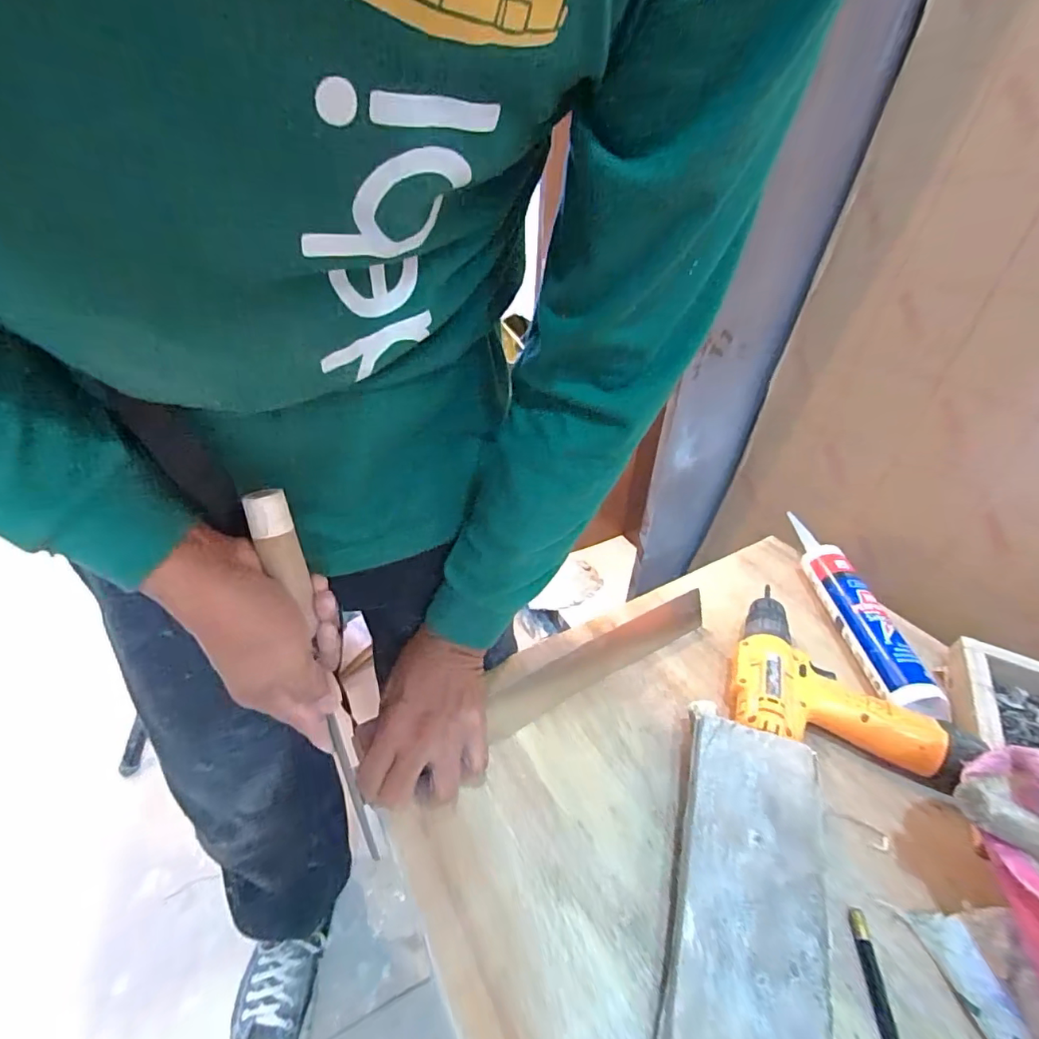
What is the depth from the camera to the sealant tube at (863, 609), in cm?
60.9
